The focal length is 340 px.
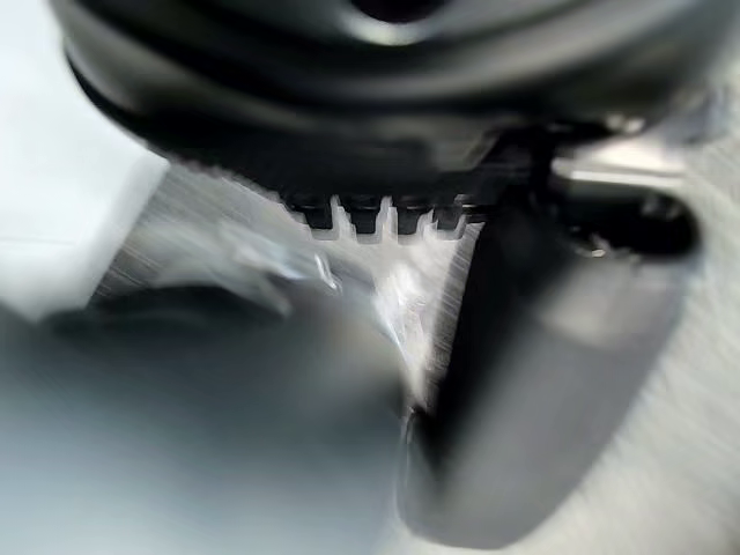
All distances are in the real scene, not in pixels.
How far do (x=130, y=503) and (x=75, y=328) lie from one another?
0.252ft

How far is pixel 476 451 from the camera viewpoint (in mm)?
63

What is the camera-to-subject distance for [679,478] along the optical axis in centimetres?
78.4

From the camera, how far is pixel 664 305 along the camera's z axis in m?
0.044

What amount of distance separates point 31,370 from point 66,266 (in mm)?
492

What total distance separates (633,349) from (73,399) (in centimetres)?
16.8

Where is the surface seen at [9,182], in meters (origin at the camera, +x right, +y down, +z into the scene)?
(-0.390, -0.117, 0.348)

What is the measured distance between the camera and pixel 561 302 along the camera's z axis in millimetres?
46

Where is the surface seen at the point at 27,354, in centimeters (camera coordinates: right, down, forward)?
(-13.4, 2.2, 12.7)

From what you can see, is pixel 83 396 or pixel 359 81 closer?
pixel 359 81

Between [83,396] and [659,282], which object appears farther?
[83,396]

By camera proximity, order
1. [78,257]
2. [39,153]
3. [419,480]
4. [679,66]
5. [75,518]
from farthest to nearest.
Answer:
[78,257], [39,153], [75,518], [419,480], [679,66]

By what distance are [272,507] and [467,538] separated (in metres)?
0.085

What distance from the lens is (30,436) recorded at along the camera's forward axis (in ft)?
0.361

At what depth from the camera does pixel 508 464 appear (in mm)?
62

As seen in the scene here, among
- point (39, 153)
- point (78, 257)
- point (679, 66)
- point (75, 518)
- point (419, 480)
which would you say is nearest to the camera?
point (679, 66)

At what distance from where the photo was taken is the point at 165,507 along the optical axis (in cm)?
11.5

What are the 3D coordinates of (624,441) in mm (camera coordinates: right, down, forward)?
(526, 321, 756)

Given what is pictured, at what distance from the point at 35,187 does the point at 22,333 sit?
1.246 feet

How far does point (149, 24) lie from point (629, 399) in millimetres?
81

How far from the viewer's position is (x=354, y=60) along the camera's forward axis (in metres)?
0.038

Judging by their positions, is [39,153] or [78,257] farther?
[78,257]

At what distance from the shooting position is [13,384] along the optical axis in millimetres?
117
